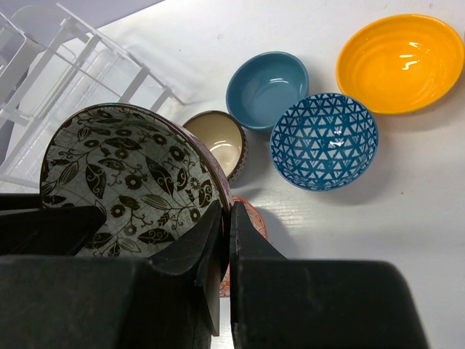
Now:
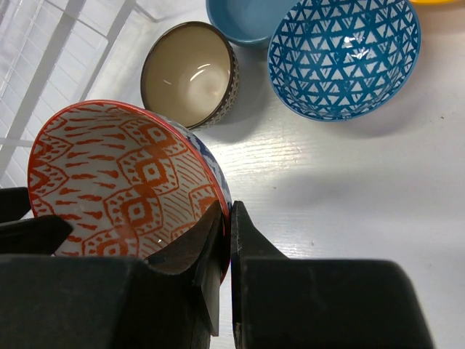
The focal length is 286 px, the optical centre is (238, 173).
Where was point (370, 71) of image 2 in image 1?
[347, 155]
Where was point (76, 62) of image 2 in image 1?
hidden
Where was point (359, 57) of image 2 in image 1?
[339, 144]
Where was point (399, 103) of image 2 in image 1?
[370, 180]
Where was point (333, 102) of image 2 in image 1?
[319, 176]
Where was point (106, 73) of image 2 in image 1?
hidden
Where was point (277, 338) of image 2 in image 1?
on the gripper
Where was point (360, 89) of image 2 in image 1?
[340, 167]
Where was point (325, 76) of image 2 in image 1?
[314, 156]
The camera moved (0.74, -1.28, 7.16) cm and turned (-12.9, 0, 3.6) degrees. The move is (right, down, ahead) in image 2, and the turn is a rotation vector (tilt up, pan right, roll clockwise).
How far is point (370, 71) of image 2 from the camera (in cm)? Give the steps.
Same point in image 1: (347, 155)
Lens distortion: small
With the camera's turn undone = (347, 155) rotated by (12.9, 0, -3.6) degrees = (348, 81)
Disparity in x = 348 - 370 = -22 px
Pixels from centre = 348 - 238 = 110 px
Depth = (focal length * move right - pixels from centre * move ahead) / disparity = (286 * 0.74 - 110 * 7.16) / (-22) = (211.64 - 787.6) / (-22) = -575.96 / (-22) = 26.2 cm
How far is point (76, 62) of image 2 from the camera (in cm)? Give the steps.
Same point in image 1: hidden, so can't triangulate
Depth by eye: about 44.6 cm
